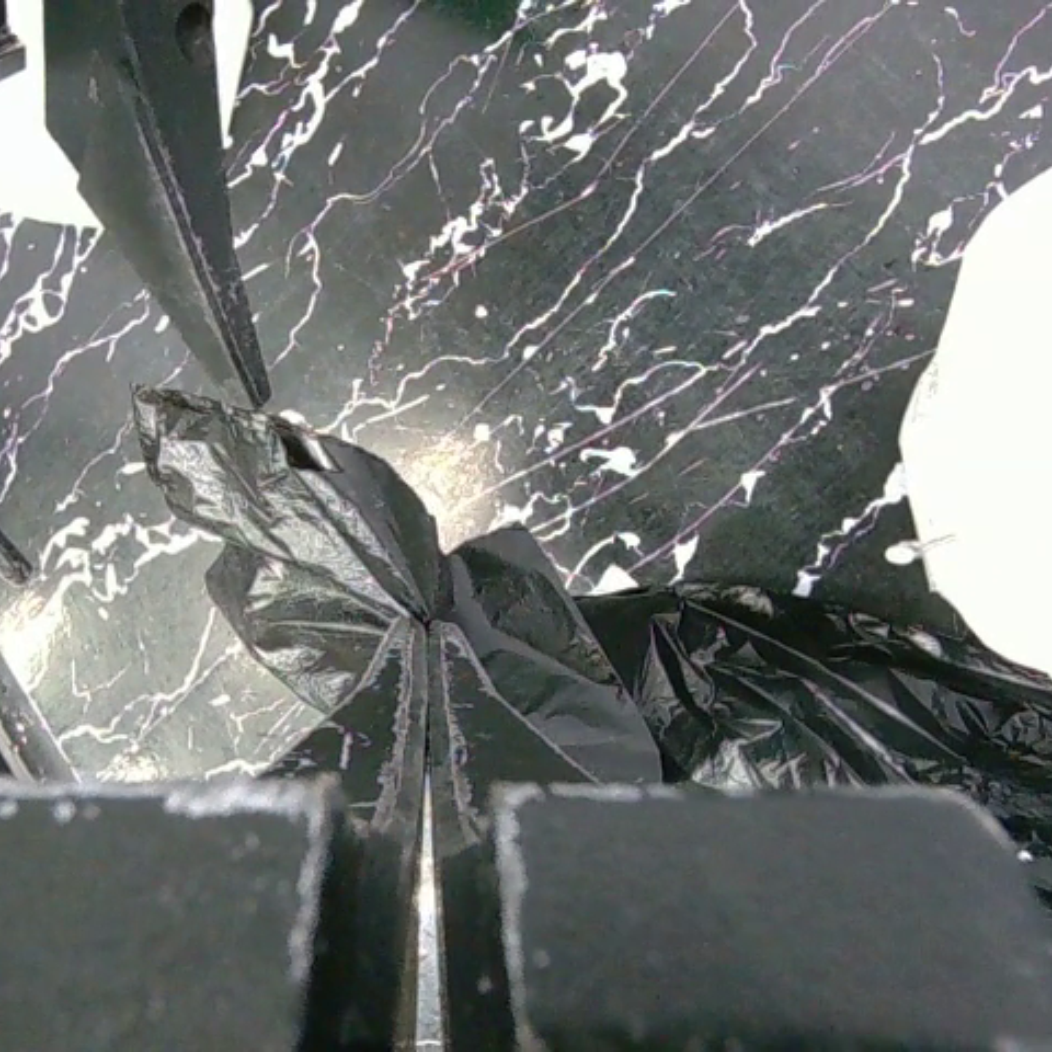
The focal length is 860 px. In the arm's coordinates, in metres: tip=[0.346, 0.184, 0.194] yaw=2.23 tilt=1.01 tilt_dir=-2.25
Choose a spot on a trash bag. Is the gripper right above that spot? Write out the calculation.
Trash bag: at (691, 684)
Where the gripper would land: (609, 632)
Offset right in the picture ≈ 0.028 m
Offset up in the picture ≈ -0.019 m
Picture right, in the arm's axes = (cos(yaw), sin(yaw)) = (cos(2.23), sin(2.23)) = (-0.612, 0.790)
Picture up, in the arm's axes = (-sin(yaw), cos(yaw)) = (-0.790, -0.612)
Move = offset right * picture right + offset up * picture up = 0.028 * (-0.612, 0.790) + (-0.019) * (-0.790, -0.612) = (-0.002, 0.034) m
Target = tip + move = (0.346, 0.184) + (-0.002, 0.034) = (0.344, 0.218) m
Length of the move = sqrt((-0.002)^2 + 0.034^2) = 0.034 m
Lined up (within 0.02 m)? 0.034 >= 0.02, so no
